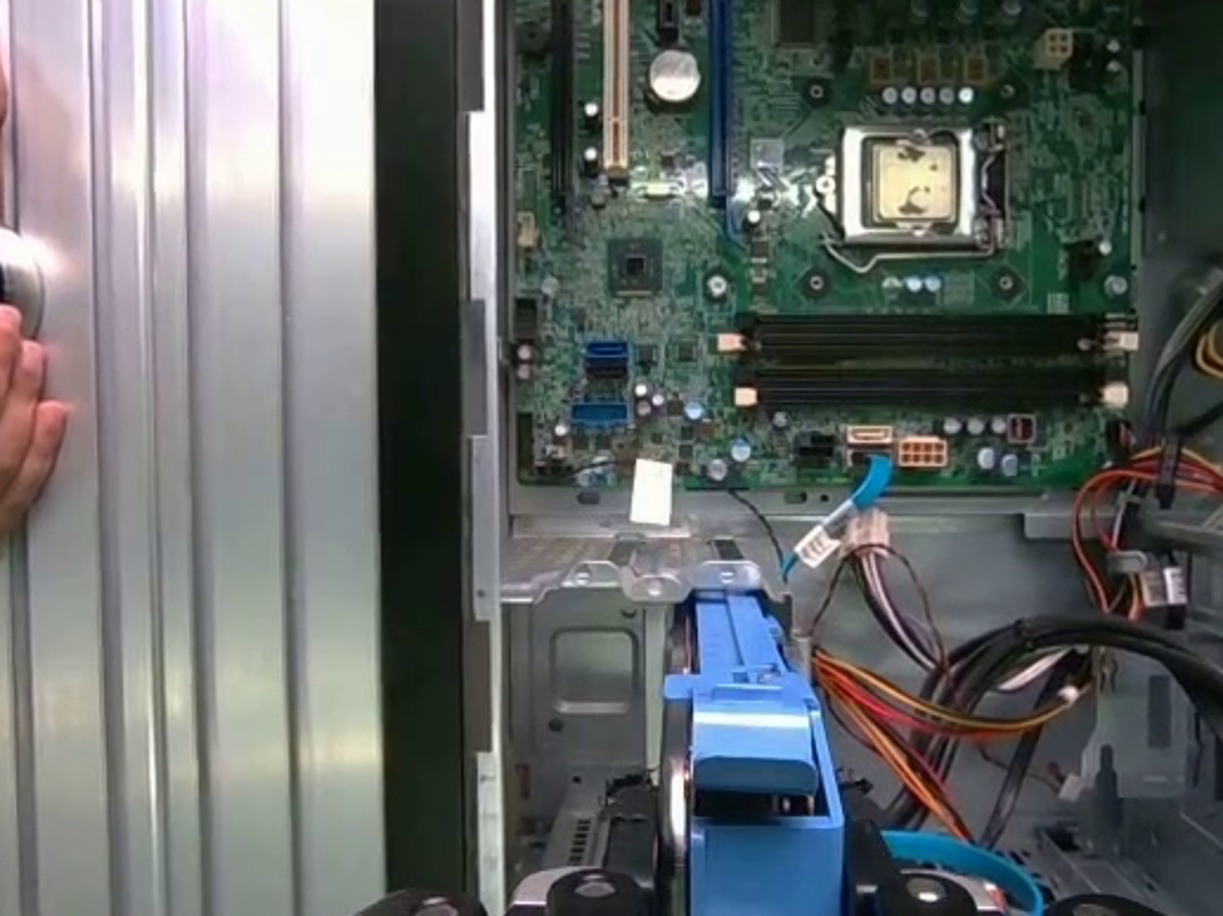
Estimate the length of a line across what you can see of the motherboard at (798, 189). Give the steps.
Physical size ≈ 24.5 cm
Opposite edges: (514, 189), (1134, 189)
Size in pixels = 1134 - 514 = 620 px
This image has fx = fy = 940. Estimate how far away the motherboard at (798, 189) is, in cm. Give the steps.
Depth = focal length * physical size / size in pixels = 940 * 24.5 / 620 = 37.1 cm
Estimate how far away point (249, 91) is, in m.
0.387
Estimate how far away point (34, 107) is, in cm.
38.7
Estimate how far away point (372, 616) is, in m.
0.394
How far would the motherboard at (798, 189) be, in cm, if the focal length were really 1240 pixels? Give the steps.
Depth = focal length * physical size / size in pixels = 1240 * 24.5 / 620 = 49.0 cm
